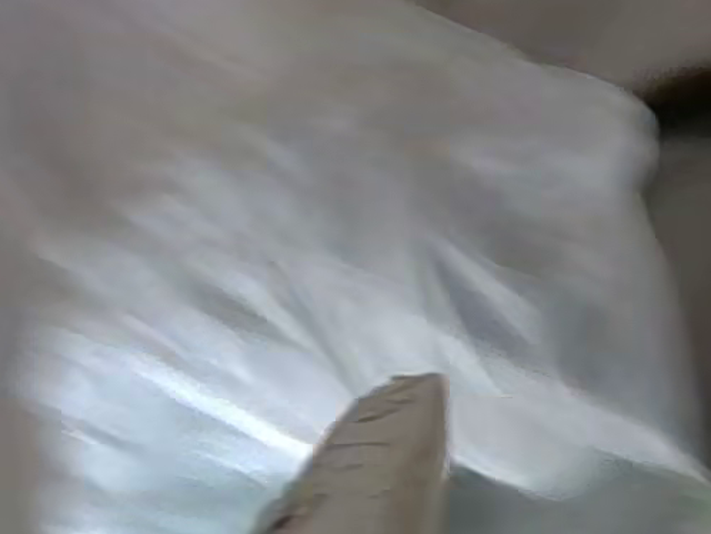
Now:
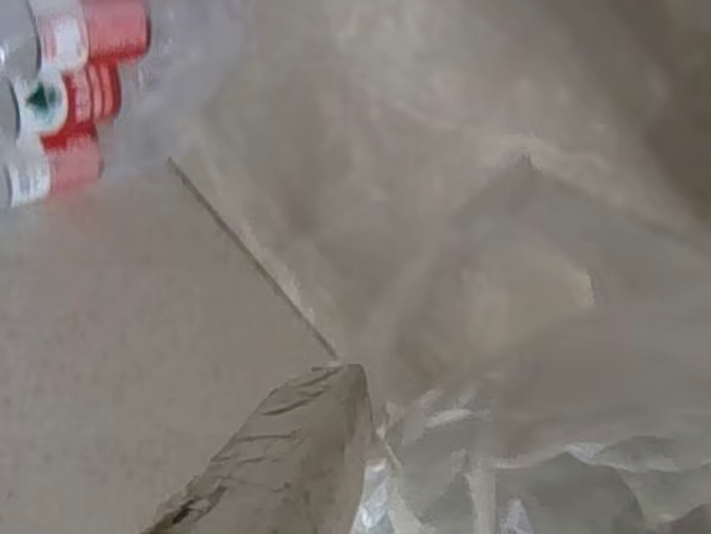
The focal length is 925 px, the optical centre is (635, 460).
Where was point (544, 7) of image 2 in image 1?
out of view
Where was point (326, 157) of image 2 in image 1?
[97, 111]
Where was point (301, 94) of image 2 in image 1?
[77, 43]
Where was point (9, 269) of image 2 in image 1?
out of view
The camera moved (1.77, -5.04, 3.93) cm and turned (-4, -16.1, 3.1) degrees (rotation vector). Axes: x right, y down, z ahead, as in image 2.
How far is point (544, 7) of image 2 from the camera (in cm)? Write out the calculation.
Match in image 1: out of view, so can't triangulate
Estimated depth ≈ 43.2 cm
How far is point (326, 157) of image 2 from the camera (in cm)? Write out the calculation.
Match in image 1: (97, 111)
Lens distortion: small
Without the rotation = (97, 111) rotated by (4, 16.1, -3.1) degrees = (376, 100)
Parallax in y = 100 - 157 = -57 px
Pixels from centre = 100 - 460 = -360 px
Depth = (focal length * move down - pixels from centre * move ahead) / parallax = (925 * (-5.04) - (-360) * 3.93) / (-57) = (-4662 - (-1414.8)) / (-57) = -3247.2 / (-57) = 57.0 cm
